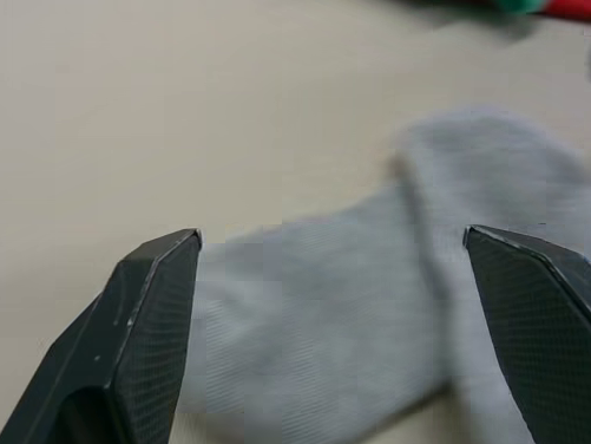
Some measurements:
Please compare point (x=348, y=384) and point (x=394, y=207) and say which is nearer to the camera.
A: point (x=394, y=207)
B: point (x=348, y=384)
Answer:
B
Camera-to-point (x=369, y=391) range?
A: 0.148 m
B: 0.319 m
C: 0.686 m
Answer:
A
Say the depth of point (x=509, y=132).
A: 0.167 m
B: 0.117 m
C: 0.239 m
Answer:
C
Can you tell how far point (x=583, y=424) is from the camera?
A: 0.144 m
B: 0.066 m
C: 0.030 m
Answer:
B
